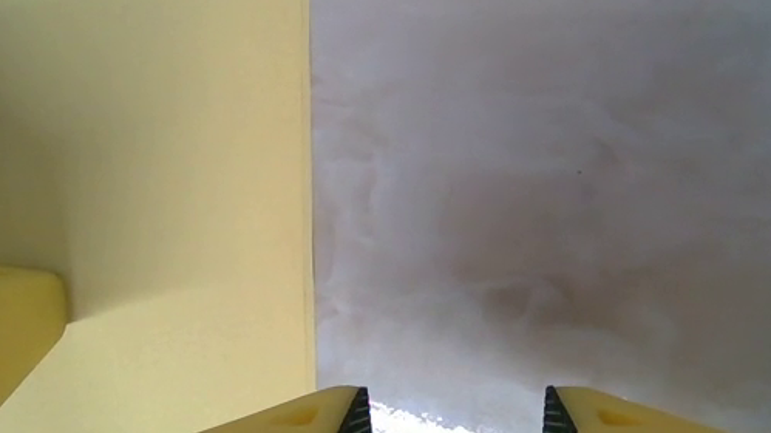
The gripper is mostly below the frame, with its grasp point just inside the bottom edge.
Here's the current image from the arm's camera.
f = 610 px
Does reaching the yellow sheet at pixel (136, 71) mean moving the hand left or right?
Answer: Left
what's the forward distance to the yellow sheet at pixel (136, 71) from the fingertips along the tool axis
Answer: 75 mm
